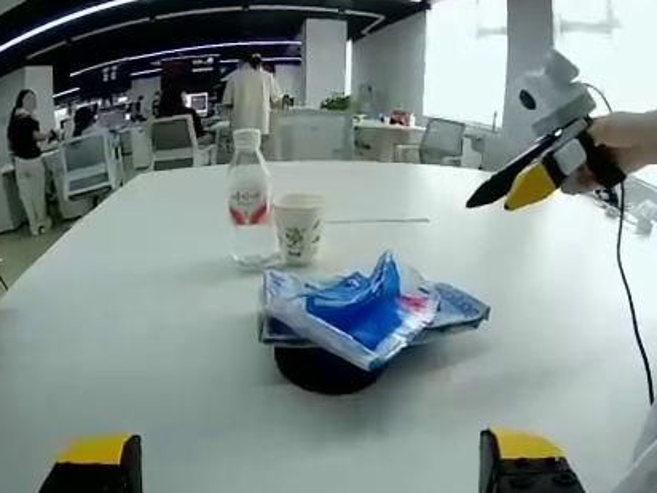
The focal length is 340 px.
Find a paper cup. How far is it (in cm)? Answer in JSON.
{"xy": [297, 212], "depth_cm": 40.0}
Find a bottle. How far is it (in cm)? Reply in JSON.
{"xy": [255, 244], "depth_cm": 41.4}
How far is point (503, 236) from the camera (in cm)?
57.0
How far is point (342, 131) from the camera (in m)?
1.625
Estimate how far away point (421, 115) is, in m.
4.170
